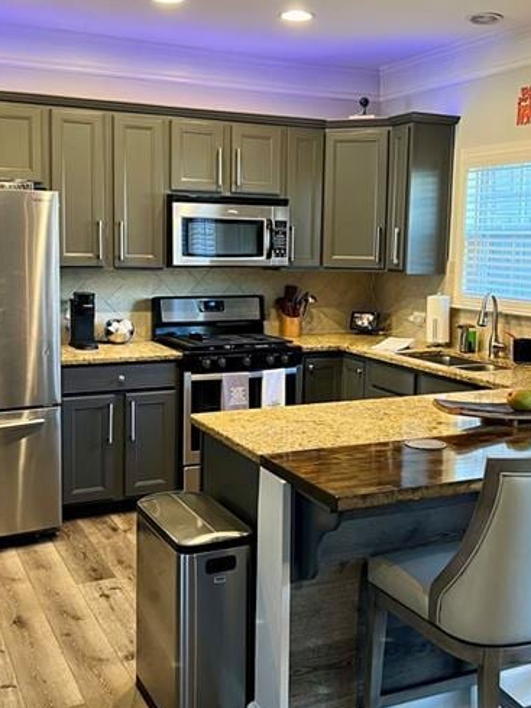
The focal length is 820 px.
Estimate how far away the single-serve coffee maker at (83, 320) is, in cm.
483.2
